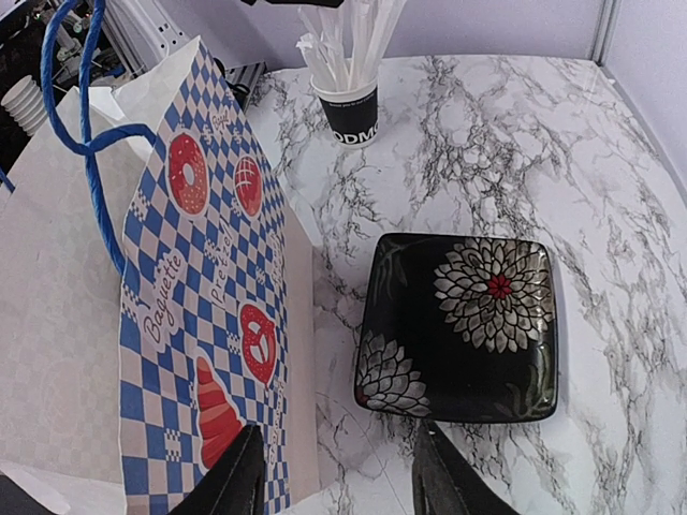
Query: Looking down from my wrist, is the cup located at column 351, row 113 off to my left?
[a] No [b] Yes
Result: [a]
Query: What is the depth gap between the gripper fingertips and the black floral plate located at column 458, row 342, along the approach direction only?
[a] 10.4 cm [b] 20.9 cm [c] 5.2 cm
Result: [b]
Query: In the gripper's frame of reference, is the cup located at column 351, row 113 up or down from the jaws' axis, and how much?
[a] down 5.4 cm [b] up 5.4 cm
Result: [b]
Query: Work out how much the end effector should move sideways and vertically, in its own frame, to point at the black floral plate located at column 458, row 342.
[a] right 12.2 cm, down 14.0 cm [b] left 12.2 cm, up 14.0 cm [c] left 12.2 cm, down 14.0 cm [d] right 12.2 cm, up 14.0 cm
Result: [a]
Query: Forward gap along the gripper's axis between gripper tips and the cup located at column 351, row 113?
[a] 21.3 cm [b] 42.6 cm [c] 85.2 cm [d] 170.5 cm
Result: [b]
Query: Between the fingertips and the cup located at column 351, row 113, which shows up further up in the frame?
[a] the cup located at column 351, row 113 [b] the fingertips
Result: [a]
